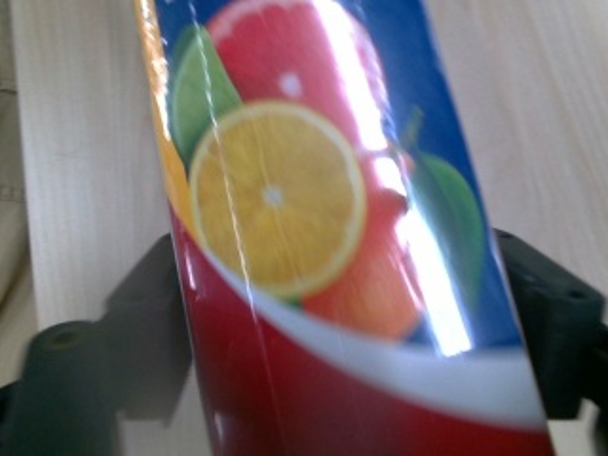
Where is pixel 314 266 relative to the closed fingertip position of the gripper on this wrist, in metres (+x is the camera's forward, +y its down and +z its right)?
(-0.041, 0.000, -0.005)

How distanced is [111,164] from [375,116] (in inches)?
7.16

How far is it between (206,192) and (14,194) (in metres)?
0.243

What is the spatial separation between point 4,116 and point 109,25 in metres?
0.097

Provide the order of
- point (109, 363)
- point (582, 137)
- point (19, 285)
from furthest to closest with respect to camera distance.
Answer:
point (19, 285) → point (582, 137) → point (109, 363)

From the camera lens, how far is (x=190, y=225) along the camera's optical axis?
0.077 m

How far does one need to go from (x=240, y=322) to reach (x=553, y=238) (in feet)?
0.626

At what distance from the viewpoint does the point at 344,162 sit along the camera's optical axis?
0.075 m

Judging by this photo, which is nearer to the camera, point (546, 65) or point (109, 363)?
point (109, 363)

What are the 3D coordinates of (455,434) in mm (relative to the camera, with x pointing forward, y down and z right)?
(67, 33, 24)

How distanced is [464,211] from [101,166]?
0.651ft

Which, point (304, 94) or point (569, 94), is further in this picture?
point (569, 94)

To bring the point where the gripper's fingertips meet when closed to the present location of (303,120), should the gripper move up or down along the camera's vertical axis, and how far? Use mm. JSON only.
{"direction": "up", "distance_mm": 26}

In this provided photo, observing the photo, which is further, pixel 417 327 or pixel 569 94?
pixel 569 94

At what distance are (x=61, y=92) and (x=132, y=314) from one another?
206 mm

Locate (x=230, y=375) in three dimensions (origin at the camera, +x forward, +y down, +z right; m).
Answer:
(0.072, 0.026, -0.013)

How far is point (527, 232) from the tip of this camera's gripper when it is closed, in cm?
14.1

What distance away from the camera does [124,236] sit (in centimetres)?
20.8

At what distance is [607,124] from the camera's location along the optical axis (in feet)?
0.714

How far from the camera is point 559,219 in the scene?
0.208 meters

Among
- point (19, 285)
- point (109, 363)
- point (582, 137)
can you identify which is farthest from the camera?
point (19, 285)

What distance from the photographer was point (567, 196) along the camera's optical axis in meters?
0.211

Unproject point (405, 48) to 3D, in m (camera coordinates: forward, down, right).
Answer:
(0.078, -0.034, 0.019)

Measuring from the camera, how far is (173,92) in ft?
0.263

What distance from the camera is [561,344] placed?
0.073 meters

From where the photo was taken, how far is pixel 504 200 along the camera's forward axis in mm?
210

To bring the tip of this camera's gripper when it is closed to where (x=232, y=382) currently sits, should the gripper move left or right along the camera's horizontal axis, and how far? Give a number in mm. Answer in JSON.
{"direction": "left", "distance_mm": 19}
